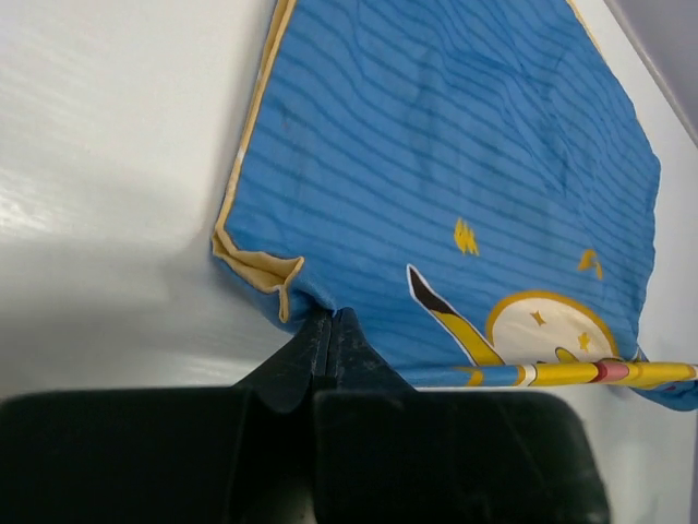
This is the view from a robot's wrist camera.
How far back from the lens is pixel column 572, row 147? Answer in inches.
The camera is 14.0 in from pixel column 572, row 147.
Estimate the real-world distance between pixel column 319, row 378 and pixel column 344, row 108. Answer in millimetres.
About 170 mm, straight-line.
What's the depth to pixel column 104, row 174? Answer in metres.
About 0.156 m.
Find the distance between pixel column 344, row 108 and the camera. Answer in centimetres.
That's 22.0 cm.
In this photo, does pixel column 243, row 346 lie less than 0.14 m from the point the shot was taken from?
No
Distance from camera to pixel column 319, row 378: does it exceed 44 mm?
Yes
